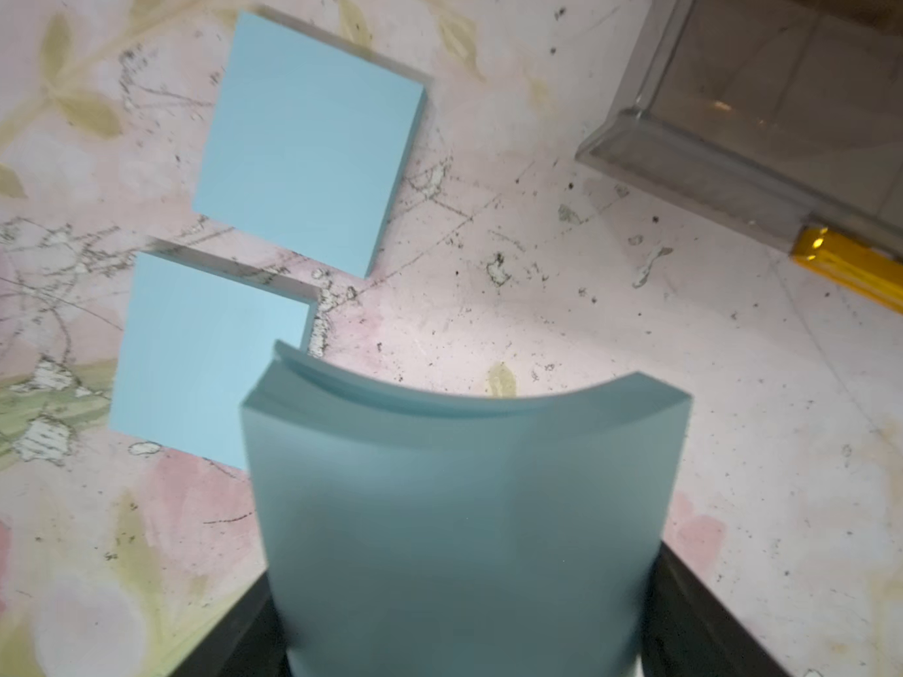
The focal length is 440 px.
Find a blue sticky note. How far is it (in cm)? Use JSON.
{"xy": [314, 118], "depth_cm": 17.6}
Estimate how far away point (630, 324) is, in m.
0.20
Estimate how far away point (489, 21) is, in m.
0.18
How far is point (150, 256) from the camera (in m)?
0.19
